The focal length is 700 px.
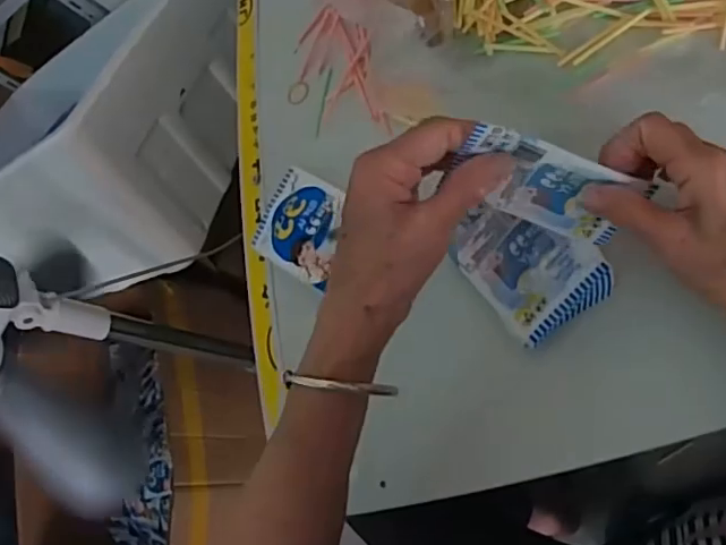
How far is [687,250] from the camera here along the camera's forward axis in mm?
292

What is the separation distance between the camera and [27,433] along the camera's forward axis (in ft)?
2.04

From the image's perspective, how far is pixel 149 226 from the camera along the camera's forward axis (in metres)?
0.77

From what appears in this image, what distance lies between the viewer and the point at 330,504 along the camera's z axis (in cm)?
36.9

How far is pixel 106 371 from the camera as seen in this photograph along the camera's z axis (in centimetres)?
126.7

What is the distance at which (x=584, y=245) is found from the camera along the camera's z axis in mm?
395

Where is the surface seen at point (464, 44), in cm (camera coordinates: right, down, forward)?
(6.9, -16.5, 48.1)

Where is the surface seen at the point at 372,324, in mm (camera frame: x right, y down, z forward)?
(5, 25, 335)

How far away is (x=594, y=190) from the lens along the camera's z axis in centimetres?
33.5

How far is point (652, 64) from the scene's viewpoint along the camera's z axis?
1.331ft

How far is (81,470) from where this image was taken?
625 mm
